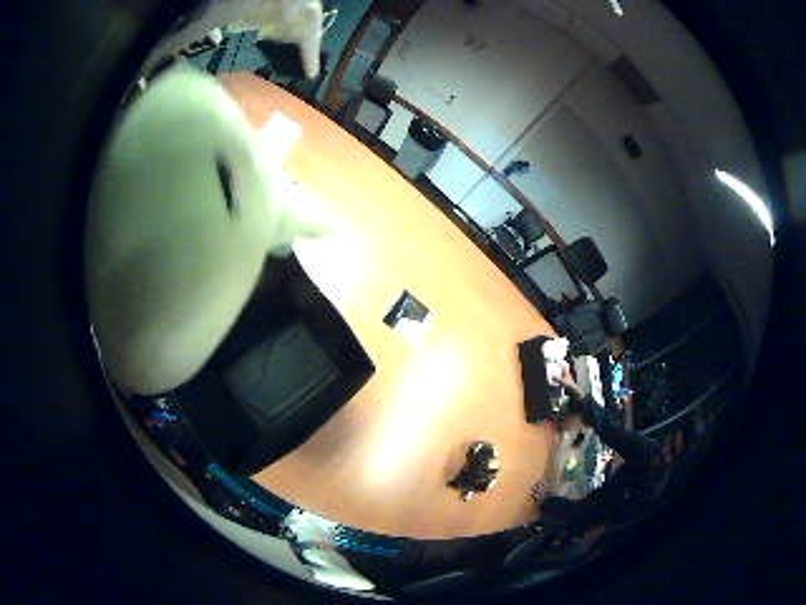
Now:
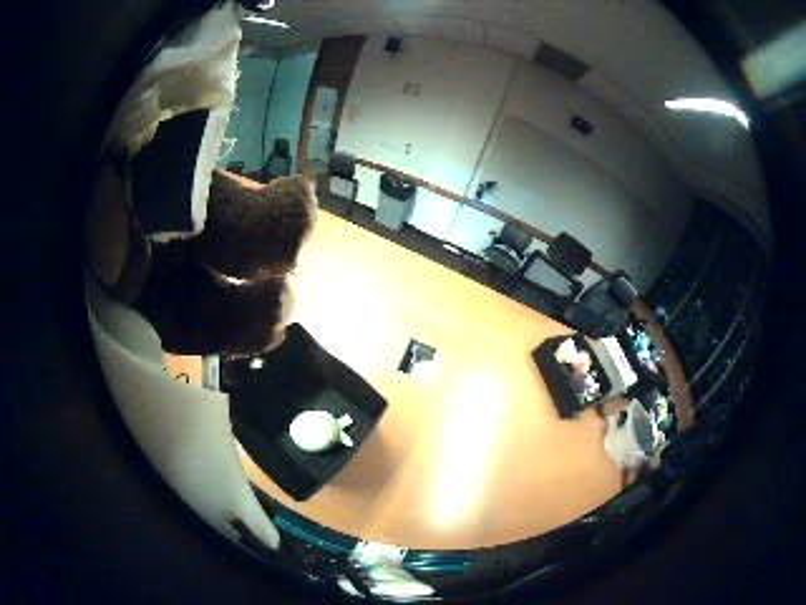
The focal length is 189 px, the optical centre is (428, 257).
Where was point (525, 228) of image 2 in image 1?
[541, 220]
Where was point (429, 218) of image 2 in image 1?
[449, 177]
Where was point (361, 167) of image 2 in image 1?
[395, 104]
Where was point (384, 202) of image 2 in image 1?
[406, 147]
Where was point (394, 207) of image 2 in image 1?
[416, 155]
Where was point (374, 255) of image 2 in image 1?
[387, 191]
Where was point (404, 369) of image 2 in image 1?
[389, 321]
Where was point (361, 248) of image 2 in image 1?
[375, 179]
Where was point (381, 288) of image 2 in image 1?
[386, 227]
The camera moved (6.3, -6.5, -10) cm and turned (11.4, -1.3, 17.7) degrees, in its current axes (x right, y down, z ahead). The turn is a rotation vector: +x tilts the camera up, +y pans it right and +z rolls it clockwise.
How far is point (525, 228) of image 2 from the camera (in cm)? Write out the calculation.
Match in image 1: (541, 220)
Lens distortion: too large to triangulate
Depth by eye ≈ 256.6 cm
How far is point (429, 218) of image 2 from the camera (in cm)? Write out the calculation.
Match in image 1: (449, 177)
Lens distortion: small
Corrected for the turn = (449, 177) rotated by (-11.4, 1.3, -17.7) degrees = (434, 215)
Shift in x = 434 − 429 = 5 px, too small to triangulate
Depth by eye ≈ 296.8 cm
